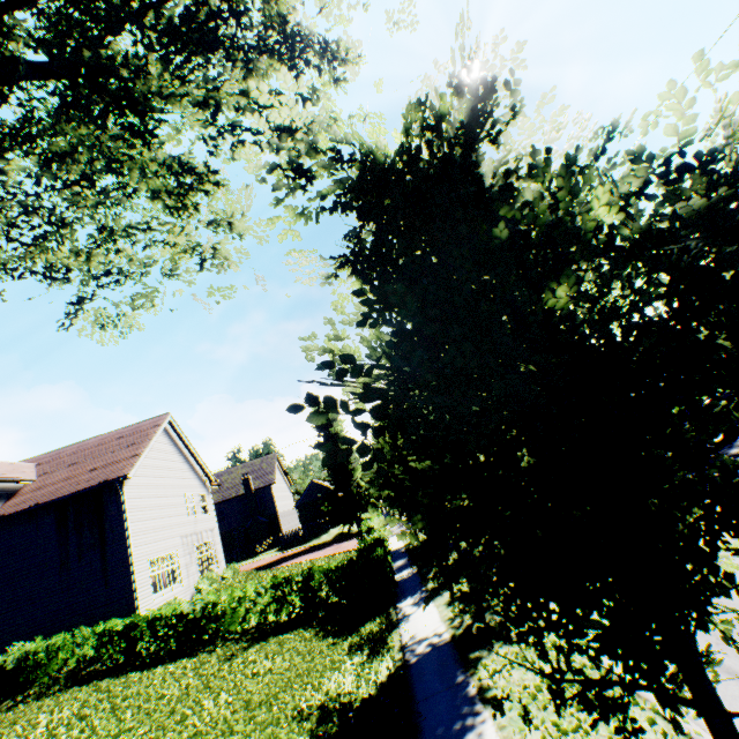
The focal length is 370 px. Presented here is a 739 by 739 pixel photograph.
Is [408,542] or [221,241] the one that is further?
[408,542]

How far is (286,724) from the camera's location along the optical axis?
7.12 m

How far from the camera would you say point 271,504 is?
44.6 meters

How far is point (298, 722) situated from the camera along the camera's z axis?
23.2 feet

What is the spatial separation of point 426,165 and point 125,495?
2133cm

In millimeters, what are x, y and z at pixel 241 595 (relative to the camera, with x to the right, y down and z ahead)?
(-4691, 8300, 13586)

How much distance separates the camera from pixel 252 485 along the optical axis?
147 feet

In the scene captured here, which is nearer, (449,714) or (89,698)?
(449,714)

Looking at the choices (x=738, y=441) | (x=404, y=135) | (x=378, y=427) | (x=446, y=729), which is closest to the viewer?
(x=378, y=427)

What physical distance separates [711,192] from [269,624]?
1620cm

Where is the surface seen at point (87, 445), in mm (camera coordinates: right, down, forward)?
(-17896, 4794, 23422)

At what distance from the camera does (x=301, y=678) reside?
28.9ft

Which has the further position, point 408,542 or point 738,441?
point 408,542

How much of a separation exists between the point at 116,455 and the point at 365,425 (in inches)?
933

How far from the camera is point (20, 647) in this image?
43.2 ft

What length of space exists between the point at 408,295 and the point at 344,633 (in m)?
11.9

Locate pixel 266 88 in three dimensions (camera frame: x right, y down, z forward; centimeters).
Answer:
(-69, -188, 247)

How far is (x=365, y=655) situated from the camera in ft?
30.5

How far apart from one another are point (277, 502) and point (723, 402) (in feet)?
156

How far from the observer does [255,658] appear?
34.5ft

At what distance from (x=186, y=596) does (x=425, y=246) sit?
80.8 ft

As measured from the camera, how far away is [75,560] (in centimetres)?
1748

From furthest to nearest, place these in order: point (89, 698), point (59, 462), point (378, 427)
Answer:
point (59, 462), point (89, 698), point (378, 427)
